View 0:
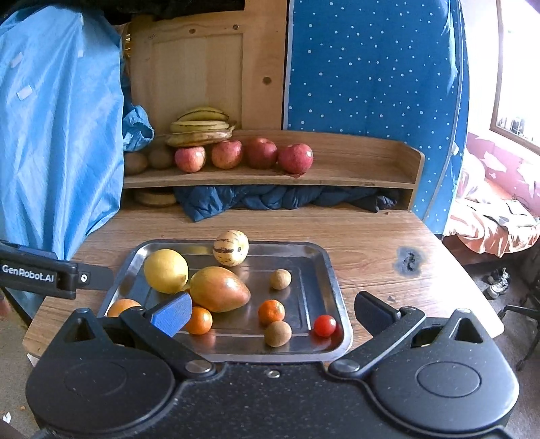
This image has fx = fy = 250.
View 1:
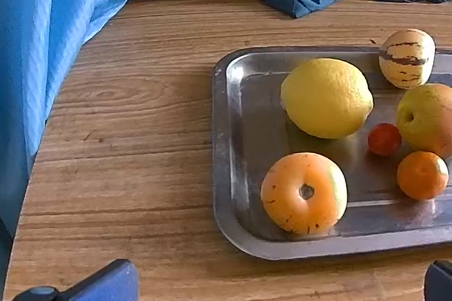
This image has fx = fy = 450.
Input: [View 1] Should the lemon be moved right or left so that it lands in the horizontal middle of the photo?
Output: left
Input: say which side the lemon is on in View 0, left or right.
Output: left
